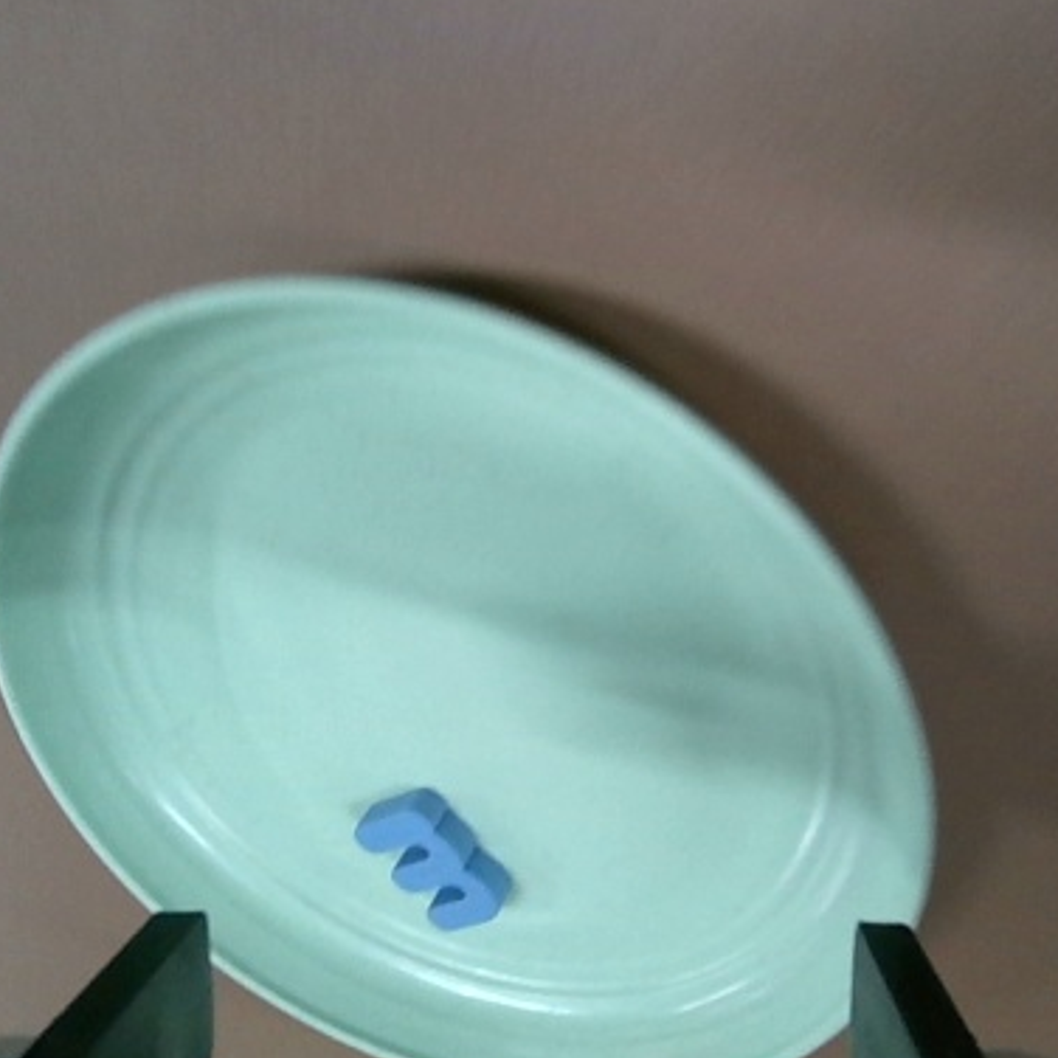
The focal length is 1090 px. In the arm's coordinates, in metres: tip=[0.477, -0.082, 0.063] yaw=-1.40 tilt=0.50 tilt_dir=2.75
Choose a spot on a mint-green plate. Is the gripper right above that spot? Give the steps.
Mint-green plate: at (341, 544)
Where the gripper would land: (645, 710)
Gap right in the image ~ -0.065 m
Gap up in the image ~ 0.029 m
Image right, in the arm's axes = (cos(yaw), sin(yaw)) = (cos(-1.40), sin(-1.40)) = (0.170, -0.985)
Image up, in the arm's axes = (-sin(yaw), cos(yaw)) = (0.985, 0.170)
Move = gap right * image right + gap up * image up = -0.065 * (0.170, -0.985) + 0.029 * (0.985, 0.170) = (0.018, 0.069) m
Target = tip + move = (0.477, -0.082) + (0.018, 0.069) = (0.495, -0.013) m
Length of the move = sqrt(0.018**2 + 0.069**2) = 0.071 m
Lined up (within 0.02 m)? 0.071 >= 0.02, so no
